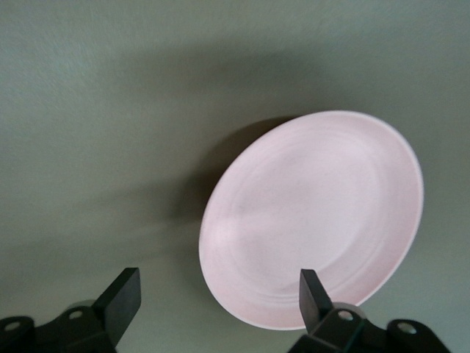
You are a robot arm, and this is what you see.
Q1. How far from the camera would you say the pink plate is? Give it in cm. Reply in plain English.
A1. Seen from the camera, the pink plate lies at a depth of 25.6 cm.

Q2. How wide does the pink plate measure? Give it in cm. Reply in plain English.
A2. The width of the pink plate is 19.5 cm.

